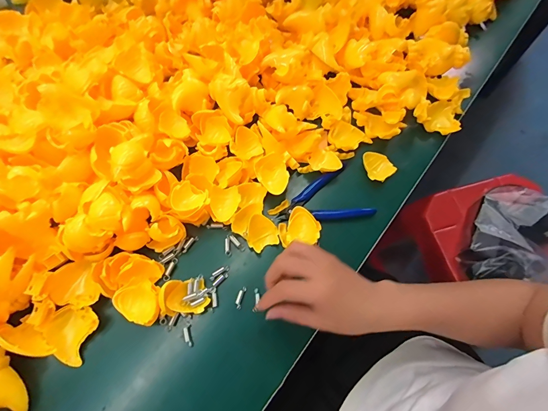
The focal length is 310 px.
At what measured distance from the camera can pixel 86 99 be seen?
14.22 inches

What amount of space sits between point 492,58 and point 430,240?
0.372 metres

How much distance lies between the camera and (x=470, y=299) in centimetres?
35.3

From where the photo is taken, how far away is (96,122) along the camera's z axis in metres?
0.360

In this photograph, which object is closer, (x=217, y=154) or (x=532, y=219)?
(x=217, y=154)

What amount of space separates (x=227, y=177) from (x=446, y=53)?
37.3 centimetres

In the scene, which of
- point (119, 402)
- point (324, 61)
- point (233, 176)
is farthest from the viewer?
point (324, 61)

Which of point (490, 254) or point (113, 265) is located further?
point (490, 254)

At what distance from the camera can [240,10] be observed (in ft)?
1.517

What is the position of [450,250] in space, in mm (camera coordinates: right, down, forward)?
(365, 94, 644)

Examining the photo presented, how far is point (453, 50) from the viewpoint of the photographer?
45.8 cm

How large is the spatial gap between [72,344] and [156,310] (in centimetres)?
10.2

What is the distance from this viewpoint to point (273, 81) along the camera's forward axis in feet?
1.524

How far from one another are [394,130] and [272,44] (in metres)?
0.220

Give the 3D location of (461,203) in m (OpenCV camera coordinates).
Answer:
(0.411, -0.005, 0.683)

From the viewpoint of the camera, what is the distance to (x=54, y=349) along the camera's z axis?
1.069 ft

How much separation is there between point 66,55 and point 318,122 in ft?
1.260

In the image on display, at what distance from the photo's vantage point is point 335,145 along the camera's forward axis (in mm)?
433

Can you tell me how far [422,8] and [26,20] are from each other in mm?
619

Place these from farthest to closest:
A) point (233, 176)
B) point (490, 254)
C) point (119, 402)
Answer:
point (490, 254) → point (233, 176) → point (119, 402)

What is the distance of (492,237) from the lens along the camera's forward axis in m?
0.594

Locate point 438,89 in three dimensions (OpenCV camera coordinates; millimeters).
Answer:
(243, -172, 459)
